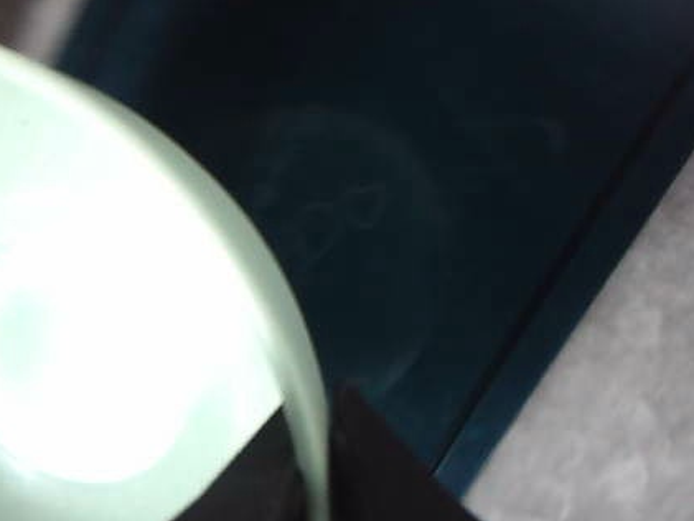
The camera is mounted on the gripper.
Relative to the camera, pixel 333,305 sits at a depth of 8.1 inches.
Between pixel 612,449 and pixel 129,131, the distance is 6.2 inches.
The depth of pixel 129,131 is 3.8 inches.
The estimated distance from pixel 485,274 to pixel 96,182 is 4.1 inches.
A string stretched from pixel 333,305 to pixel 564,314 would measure 2.4 inches.
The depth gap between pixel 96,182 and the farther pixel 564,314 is 2.4 inches.
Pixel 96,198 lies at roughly 5.4 inches from the camera.
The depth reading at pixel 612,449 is 7.9 inches.
